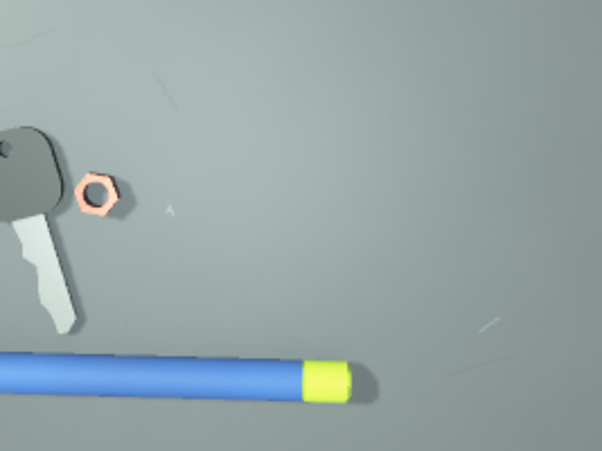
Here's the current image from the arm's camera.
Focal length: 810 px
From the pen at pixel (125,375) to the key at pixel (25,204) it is 5.0 cm.
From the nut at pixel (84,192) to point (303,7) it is 7.1 cm.
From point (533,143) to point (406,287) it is 4.8 cm.
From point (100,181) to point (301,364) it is 6.9 cm.
